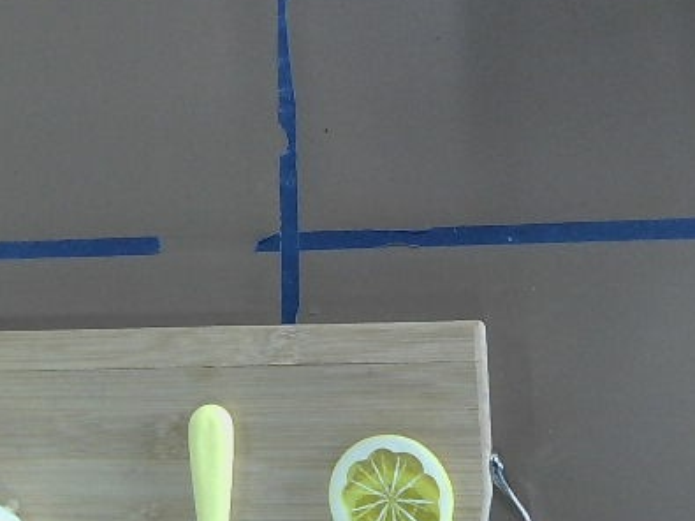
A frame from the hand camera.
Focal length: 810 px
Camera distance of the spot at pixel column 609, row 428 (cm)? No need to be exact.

39

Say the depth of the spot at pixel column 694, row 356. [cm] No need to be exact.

38

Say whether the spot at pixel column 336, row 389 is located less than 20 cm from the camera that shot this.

No.

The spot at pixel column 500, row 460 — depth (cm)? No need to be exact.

40

